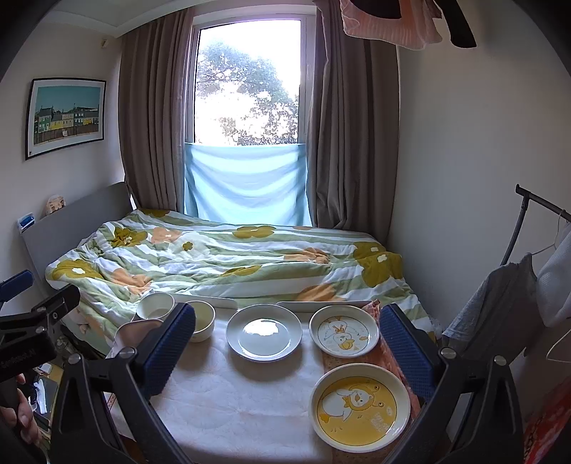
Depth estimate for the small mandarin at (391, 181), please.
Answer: not in the image
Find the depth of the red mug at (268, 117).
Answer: red mug not found
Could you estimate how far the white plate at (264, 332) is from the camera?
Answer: about 51.0 centimeters
